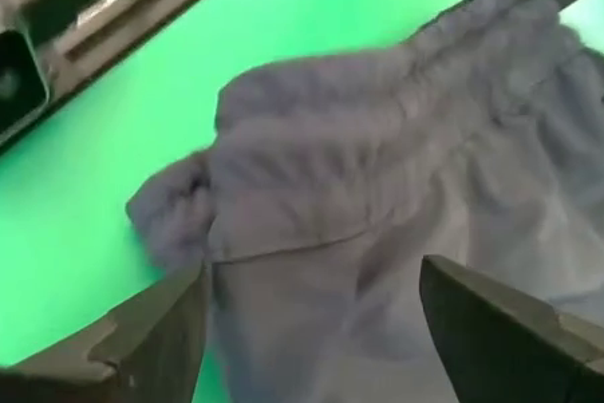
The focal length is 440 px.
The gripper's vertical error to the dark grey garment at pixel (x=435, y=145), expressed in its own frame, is 0.019 meters up.
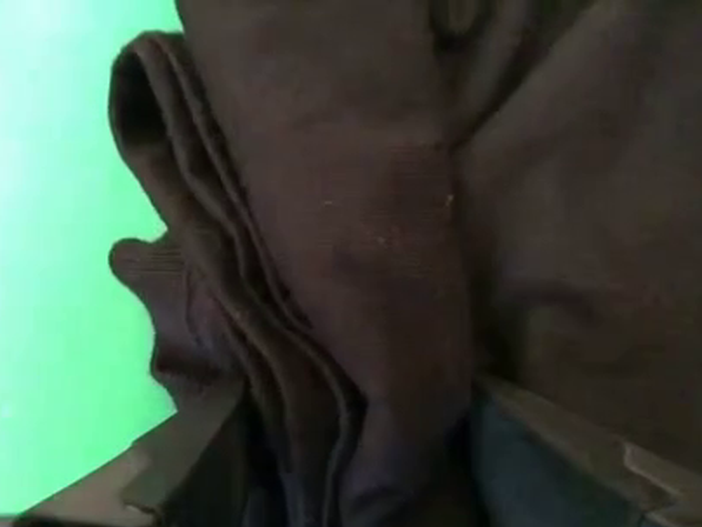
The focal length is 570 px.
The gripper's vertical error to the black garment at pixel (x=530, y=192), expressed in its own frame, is 0.038 meters up.
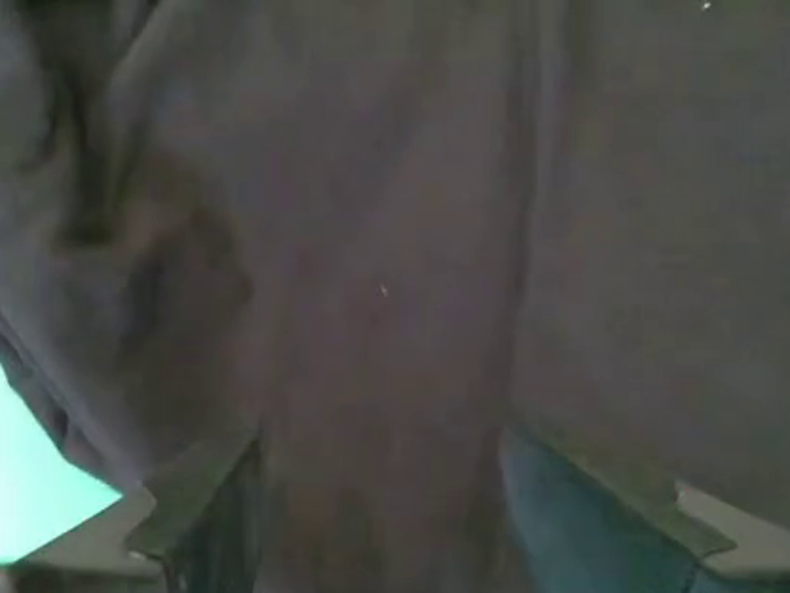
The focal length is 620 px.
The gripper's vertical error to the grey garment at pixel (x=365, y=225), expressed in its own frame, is 0.031 meters up.
